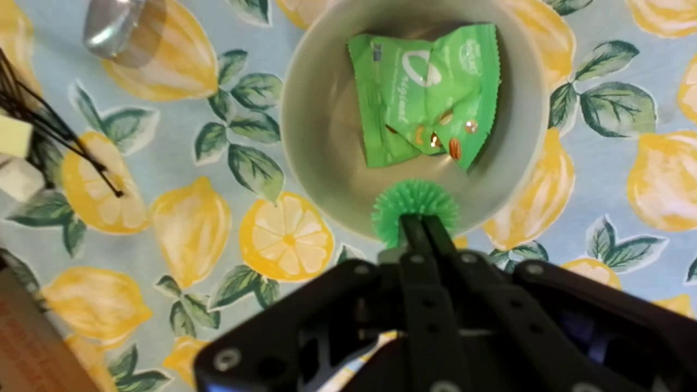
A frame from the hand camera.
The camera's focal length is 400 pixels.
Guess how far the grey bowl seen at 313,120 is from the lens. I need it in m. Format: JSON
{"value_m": 0.253}
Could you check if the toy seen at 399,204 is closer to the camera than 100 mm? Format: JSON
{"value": false}
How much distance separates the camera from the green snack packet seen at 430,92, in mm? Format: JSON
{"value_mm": 236}
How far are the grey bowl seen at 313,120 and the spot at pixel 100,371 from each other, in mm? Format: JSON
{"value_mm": 296}
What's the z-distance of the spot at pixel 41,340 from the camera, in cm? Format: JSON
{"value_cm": 32.5}
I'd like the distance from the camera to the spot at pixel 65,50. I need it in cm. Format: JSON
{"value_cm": 26.3}
